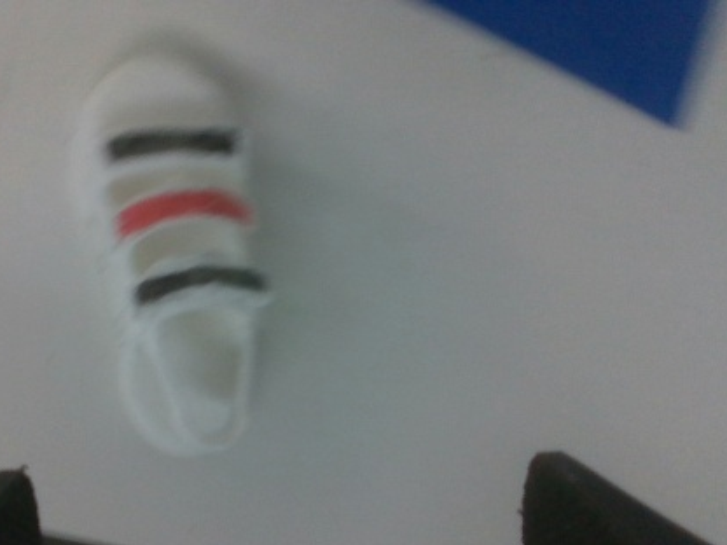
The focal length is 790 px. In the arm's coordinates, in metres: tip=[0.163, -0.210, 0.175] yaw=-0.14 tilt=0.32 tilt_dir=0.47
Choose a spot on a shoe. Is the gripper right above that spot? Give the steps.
Shoe: at (177, 254)
Where the gripper would land: (170, 339)
Error right in the picture ≈ 0.004 m
Error up in the picture ≈ 0.025 m
Picture right, in the arm's axes = (cos(yaw), sin(yaw)) = (cos(-0.14), sin(-0.14)) = (0.990, -0.140)
Picture up, in the arm's axes = (-sin(yaw), cos(yaw)) = (0.140, 0.990)
Move = error right · picture right + error up · picture up = 0.004 · (0.990, -0.140) + 0.025 · (0.140, 0.990) = (0.007, 0.024) m
Target = tip + move = (0.163, -0.210) + (0.007, 0.024) = (0.170, -0.186) m
Length of the move = √(0.007² + 0.024²) = 0.025 m
Lined up (within 0.02 m)? 0.025 ≥ 0.02, so no
